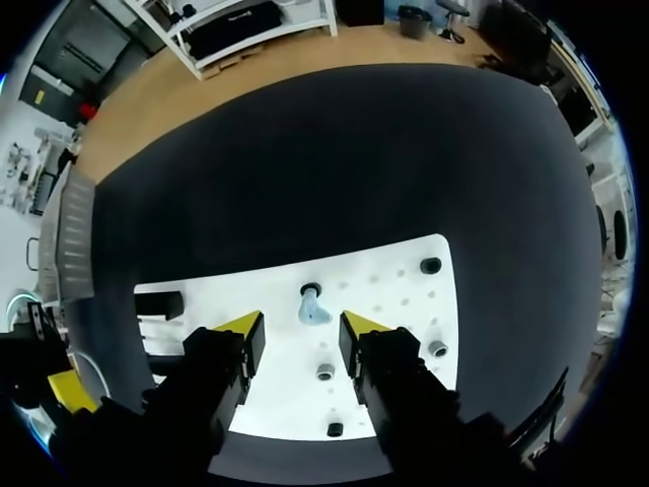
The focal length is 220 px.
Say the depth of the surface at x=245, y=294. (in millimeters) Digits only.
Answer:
150
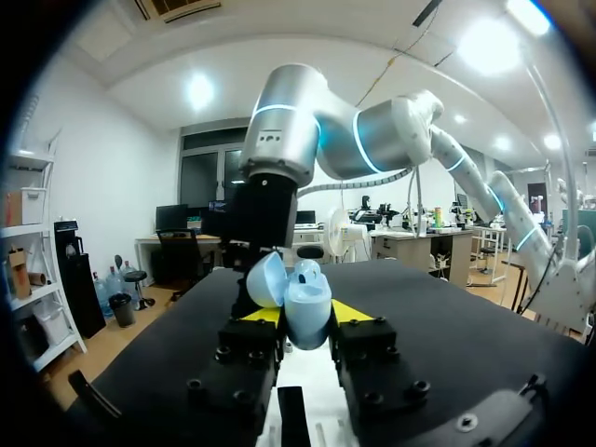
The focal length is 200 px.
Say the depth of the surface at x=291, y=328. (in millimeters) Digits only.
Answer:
96
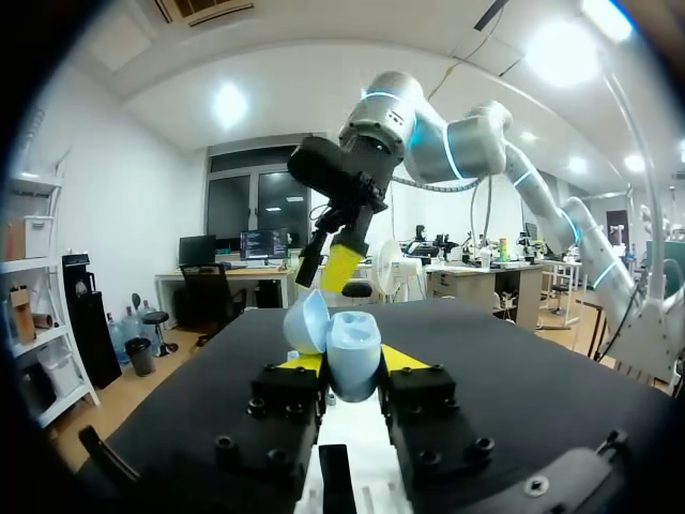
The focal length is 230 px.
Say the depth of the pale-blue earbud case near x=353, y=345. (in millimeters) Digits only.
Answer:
94
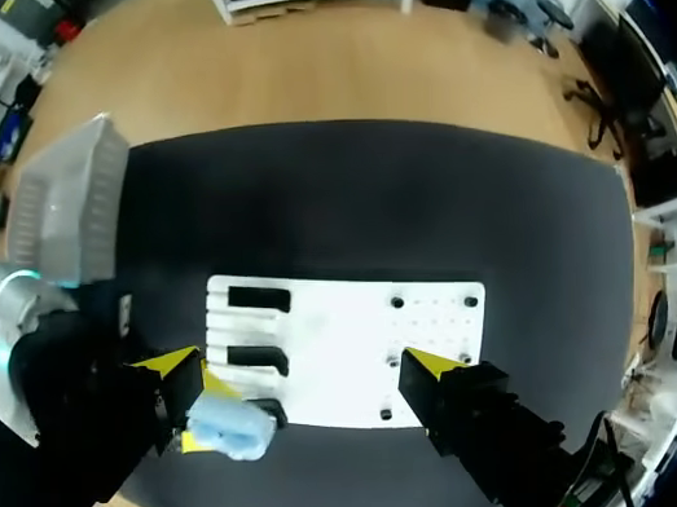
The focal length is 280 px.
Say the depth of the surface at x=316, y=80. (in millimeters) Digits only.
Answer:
1114
